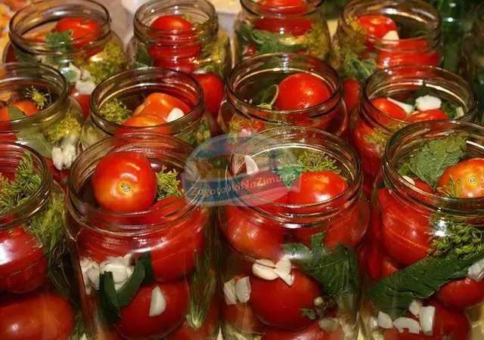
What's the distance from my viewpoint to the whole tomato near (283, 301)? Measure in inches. 24.2 in
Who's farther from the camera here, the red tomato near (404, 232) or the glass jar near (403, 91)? The glass jar
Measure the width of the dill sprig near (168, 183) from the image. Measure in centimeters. 2.0 cm
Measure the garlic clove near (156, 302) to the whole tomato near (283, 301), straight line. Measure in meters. 0.079 m
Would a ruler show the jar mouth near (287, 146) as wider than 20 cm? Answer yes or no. No
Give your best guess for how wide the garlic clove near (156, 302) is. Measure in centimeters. 1.0 cm
